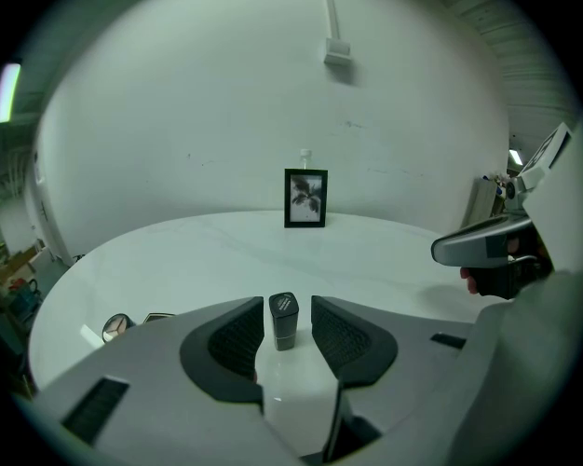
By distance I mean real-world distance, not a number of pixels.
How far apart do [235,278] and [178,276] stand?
0.107 metres

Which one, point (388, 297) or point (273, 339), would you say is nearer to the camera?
point (273, 339)

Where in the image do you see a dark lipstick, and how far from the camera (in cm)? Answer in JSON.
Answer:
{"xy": [284, 320], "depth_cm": 10.4}

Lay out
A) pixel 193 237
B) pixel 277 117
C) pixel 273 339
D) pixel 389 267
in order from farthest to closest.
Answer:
pixel 277 117 → pixel 193 237 → pixel 389 267 → pixel 273 339

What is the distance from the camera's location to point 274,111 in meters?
0.364

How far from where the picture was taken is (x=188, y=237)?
31.7 cm

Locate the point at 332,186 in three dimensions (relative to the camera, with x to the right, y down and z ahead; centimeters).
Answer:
(15.0, -16.6, 48.4)

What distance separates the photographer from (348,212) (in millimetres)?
527

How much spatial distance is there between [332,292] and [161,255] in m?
0.350

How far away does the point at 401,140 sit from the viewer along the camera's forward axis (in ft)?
1.341

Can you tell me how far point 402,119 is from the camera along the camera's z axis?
1.215 feet

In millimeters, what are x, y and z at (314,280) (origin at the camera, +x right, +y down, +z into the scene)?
(36, 74, 216)

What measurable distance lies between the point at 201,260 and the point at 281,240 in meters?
0.173

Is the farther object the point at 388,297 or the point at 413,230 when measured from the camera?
the point at 413,230

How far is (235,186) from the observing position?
1.526ft

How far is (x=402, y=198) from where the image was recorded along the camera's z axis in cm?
51.3

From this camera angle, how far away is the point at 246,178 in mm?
456

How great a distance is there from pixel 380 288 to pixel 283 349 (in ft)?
0.551
